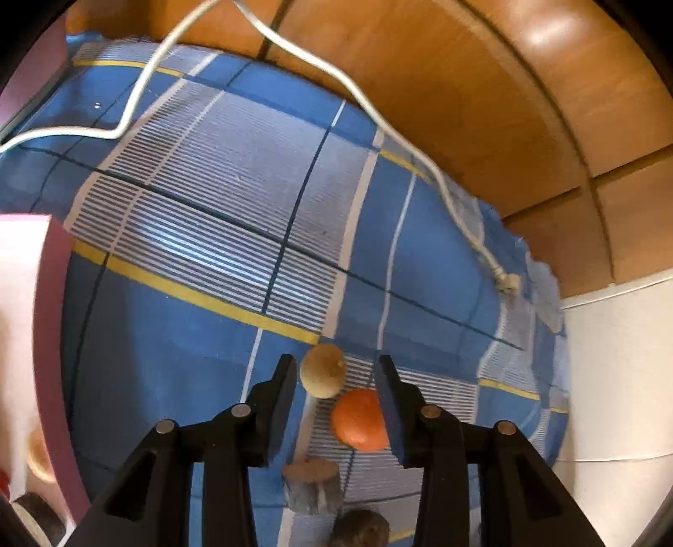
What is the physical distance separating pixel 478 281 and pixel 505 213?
0.190 metres

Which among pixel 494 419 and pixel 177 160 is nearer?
pixel 177 160

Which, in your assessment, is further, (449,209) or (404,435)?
(449,209)

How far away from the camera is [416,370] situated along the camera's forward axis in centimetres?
17.5

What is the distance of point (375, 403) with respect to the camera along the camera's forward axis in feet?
0.399

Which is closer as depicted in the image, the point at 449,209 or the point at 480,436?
the point at 480,436

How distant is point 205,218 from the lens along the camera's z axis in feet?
0.401

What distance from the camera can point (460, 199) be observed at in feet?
0.832

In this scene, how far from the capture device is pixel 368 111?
0.566 ft

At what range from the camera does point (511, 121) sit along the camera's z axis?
0.170 m

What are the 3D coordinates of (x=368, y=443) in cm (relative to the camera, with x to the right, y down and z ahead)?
(1.8, 7.7, 11.5)

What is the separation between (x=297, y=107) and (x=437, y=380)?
24.1 cm

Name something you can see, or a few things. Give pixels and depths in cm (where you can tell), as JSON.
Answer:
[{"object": "pink tray", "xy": [50, 336]}, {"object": "pink kettle", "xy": [25, 84]}, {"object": "orange", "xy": [360, 418], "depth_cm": 11.5}, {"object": "small tan fruit", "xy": [322, 370], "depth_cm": 12.3}]

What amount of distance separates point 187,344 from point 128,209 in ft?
0.261

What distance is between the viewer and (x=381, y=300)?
0.558 ft

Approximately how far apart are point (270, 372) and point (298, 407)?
26 millimetres

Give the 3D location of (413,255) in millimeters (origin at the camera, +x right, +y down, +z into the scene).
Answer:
(60, -28, 188)

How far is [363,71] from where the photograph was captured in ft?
0.562
